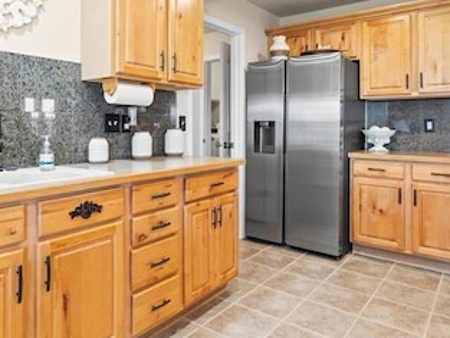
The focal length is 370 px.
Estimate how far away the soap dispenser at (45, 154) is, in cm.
190.8
